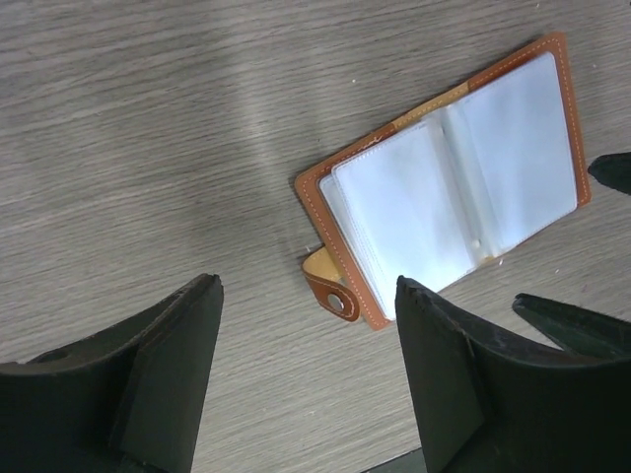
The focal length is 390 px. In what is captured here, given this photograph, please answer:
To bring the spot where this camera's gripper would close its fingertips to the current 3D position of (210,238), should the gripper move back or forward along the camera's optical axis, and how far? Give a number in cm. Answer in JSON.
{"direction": "forward", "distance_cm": 3.8}

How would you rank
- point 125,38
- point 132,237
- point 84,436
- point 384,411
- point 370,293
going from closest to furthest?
point 84,436 < point 125,38 < point 132,237 < point 370,293 < point 384,411

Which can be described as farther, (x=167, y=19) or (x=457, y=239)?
(x=457, y=239)

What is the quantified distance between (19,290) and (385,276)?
0.571 ft

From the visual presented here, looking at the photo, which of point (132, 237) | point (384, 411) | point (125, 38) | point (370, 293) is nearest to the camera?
point (125, 38)

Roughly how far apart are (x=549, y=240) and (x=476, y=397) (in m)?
0.213

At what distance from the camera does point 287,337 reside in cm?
21.6

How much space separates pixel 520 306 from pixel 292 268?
10.8cm

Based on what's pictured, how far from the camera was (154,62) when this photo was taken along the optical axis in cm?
15.7

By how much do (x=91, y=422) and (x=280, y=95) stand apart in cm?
15.0

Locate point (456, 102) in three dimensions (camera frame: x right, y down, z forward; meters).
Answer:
(0.069, -0.067, 0.190)

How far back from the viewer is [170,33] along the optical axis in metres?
0.156

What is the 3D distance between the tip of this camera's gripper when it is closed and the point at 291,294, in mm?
61

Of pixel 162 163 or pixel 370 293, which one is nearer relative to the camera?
pixel 162 163

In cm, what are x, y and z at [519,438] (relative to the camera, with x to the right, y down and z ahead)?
(3.3, 3.3, 6.3)

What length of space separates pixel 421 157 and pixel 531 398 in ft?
0.500

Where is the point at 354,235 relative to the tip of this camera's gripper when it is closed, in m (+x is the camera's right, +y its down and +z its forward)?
(0.023, -0.020, 0.047)

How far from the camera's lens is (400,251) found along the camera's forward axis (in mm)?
207

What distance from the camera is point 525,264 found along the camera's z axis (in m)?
0.249

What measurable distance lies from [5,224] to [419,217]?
0.623 feet

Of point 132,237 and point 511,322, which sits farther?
point 511,322

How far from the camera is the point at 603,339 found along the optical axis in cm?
13.2

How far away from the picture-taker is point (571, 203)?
0.740ft

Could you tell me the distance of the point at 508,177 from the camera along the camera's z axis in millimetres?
210

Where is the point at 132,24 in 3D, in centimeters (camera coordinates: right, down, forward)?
(-7.3, -8.5, 15.1)

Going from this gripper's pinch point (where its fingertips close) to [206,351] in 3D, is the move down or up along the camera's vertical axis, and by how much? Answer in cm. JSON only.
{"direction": "down", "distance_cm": 1.8}

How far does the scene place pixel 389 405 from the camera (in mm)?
254
